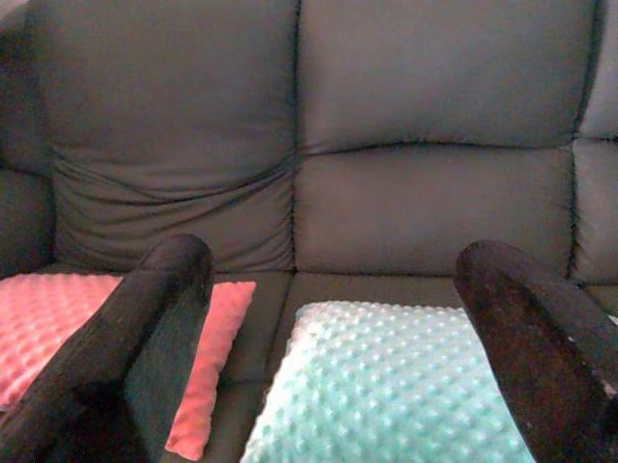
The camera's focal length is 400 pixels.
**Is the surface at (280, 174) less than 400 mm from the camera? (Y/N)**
N.

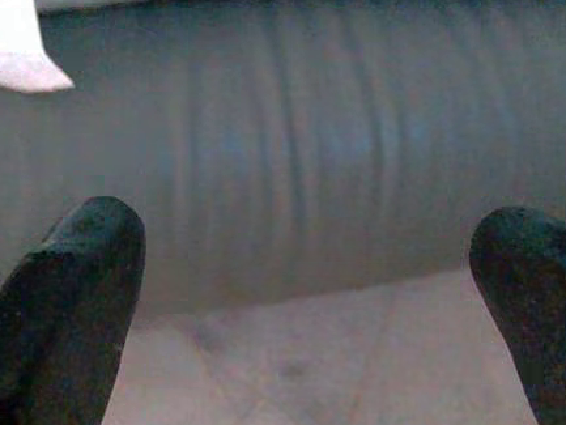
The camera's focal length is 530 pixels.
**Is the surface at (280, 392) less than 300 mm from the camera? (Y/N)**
N.

